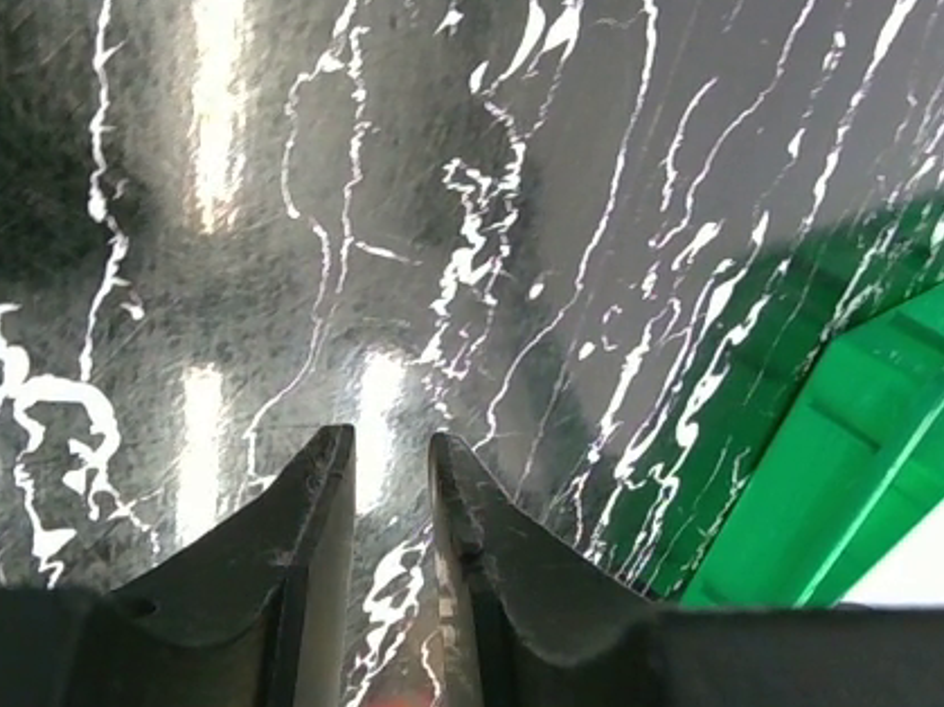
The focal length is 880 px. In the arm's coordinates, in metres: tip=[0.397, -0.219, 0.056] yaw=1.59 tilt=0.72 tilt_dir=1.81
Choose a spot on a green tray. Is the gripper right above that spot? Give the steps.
Green tray: pixel (906, 395)
Going straight down, the gripper lands at: (250, 321)
Offset right in the image ≈ 0.320 m
Offset up in the image ≈ -0.185 m
Image right, in the arm's axes = (cos(yaw), sin(yaw)) = (cos(1.59), sin(1.59)) = (-0.019, 1.000)
Image up, in the arm's axes = (-sin(yaw), cos(yaw)) = (-1.000, -0.019)
Move = offset right · image right + offset up · image up = 0.320 · (-0.019, 1.000) + (-0.185) · (-1.000, -0.019) = (0.179, 0.324) m
New position = tip + move = (0.397, -0.219) + (0.179, 0.324) = (0.576, 0.105) m
Distance to move = √(0.179² + 0.324²) = 0.370 m
Lined up (within 0.02 m)? 0.370 ≥ 0.02, so no
